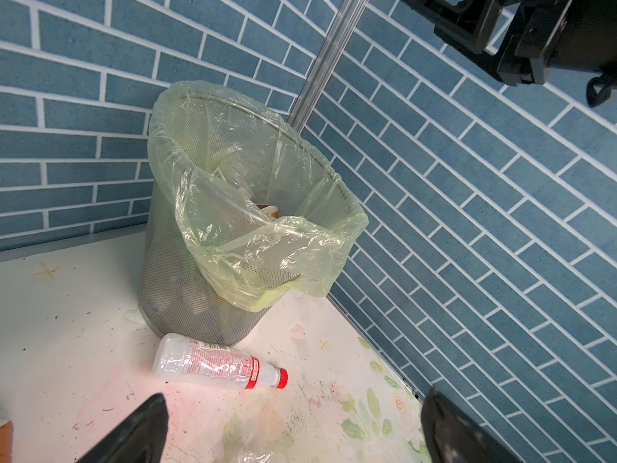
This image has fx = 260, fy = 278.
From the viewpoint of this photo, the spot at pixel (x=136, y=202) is 19.1in away.
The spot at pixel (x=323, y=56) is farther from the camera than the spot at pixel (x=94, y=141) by 9.2in.
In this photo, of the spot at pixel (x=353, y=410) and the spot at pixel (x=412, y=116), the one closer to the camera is the spot at pixel (x=353, y=410).
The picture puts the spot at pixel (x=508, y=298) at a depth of 21.1in.
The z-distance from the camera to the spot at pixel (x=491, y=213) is 20.7in.
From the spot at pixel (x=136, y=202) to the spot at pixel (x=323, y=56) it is 19.0in.
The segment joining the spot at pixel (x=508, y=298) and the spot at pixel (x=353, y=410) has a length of 14.7in.
